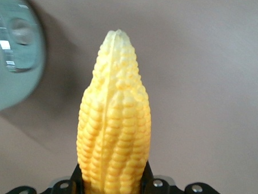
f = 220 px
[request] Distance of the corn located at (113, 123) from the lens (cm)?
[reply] 11.2 centimeters
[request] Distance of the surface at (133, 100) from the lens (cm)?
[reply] 11.4 centimeters
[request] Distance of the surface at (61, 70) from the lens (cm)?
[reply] 43.2 centimeters
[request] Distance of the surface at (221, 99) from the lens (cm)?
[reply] 37.7 centimeters
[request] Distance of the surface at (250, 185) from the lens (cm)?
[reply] 40.7 centimeters
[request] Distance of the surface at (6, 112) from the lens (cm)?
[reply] 48.9 centimeters
